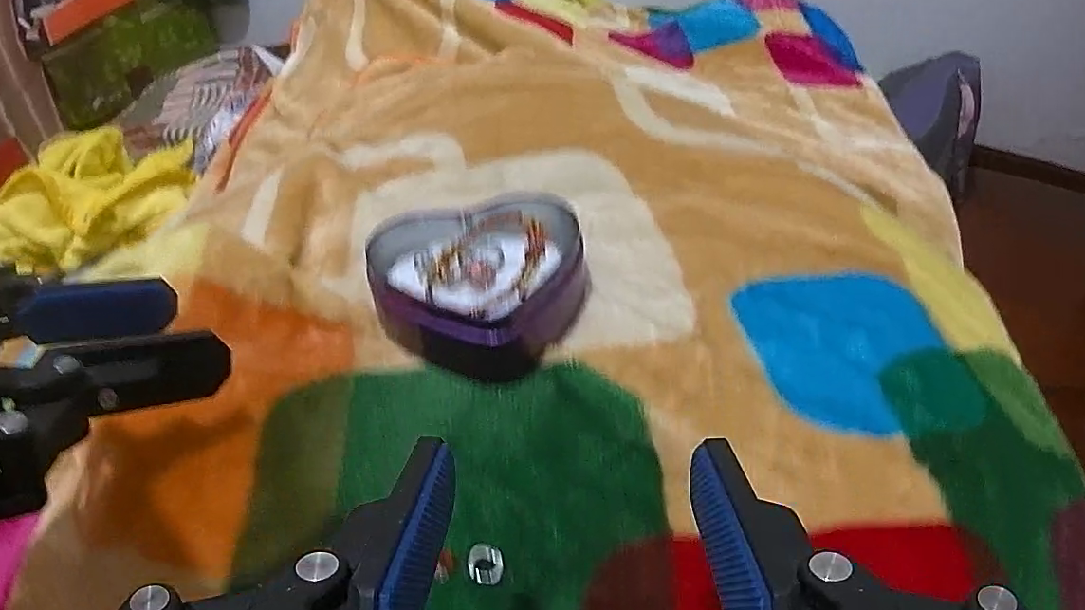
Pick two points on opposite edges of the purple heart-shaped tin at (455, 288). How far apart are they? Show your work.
True span ≈ 9.3 cm
Endpoints: (375, 304), (584, 265)
Span in the image = √((584 - 375)² + (304 - 265)²) = 213 px
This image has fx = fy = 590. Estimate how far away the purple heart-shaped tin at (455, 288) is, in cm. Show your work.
Distance from the camera = focal length · true span / span in the image = 590 · 9.3 / 213 = 25.8 cm
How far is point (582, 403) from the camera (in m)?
0.22
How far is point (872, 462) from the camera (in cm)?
18.9
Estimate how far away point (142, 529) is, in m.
0.16
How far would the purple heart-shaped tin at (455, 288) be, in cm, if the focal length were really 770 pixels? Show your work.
Distance from the camera = focal length · true span / span in the image = 770 · 9.3 / 213 = 33.6 cm
